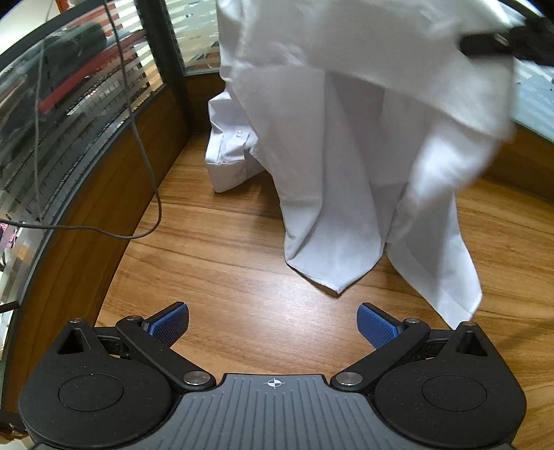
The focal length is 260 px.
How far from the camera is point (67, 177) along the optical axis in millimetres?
250

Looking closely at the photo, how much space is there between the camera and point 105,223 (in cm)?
30.6

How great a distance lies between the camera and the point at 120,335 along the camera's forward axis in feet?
0.254

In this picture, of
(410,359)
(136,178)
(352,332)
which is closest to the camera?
(410,359)

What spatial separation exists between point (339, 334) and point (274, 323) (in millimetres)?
75

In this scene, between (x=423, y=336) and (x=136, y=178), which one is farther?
(x=136, y=178)

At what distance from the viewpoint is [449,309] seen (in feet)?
0.865

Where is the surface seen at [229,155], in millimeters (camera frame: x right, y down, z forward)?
(-67, -114, 328)

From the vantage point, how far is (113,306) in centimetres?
30.2

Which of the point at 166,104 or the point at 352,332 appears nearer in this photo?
the point at 352,332

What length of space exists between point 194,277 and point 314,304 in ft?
0.502

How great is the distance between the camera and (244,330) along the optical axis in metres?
0.283

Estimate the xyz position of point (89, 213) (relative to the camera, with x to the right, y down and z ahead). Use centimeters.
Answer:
(-25.4, -3.8, 27.8)

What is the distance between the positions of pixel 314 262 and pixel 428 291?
0.146 metres

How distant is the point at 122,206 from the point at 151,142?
4.62 inches

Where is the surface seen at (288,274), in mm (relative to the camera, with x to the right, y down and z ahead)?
(10, 40, 312)

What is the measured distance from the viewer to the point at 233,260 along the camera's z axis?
0.326m

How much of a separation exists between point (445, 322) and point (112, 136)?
51.5cm

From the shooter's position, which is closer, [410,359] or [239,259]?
[410,359]

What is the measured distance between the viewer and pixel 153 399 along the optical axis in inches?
1.90

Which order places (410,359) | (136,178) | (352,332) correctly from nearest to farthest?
(410,359) < (352,332) < (136,178)

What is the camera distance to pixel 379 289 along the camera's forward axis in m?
0.295

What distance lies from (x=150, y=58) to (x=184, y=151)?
0.190m
